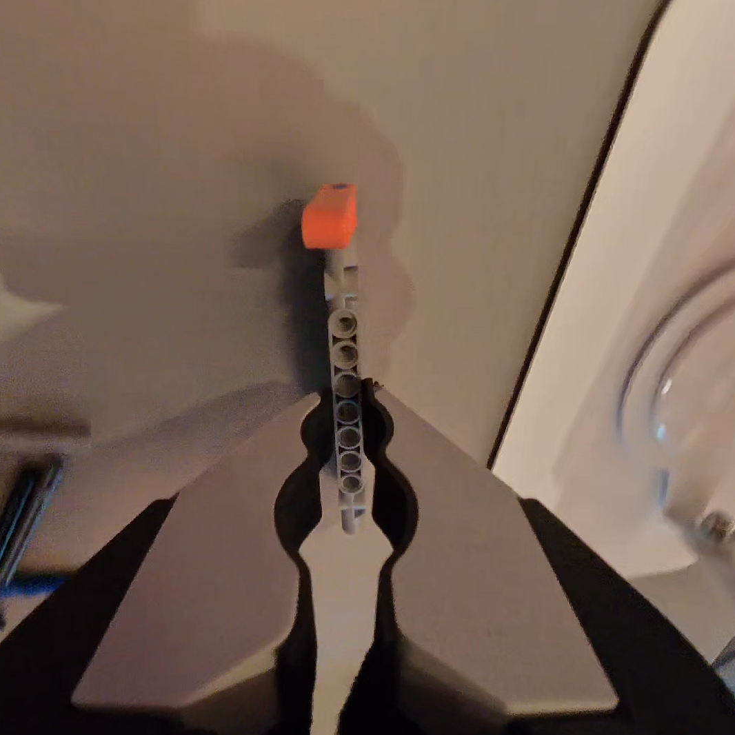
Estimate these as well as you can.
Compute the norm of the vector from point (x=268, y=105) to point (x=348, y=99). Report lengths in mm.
18 millimetres.
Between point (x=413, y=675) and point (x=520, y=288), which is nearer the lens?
Point (x=413, y=675).
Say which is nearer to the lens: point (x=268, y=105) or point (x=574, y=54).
Point (x=268, y=105).
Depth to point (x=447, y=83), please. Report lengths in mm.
141 millimetres.
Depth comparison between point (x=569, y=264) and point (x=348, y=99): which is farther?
Point (x=569, y=264).
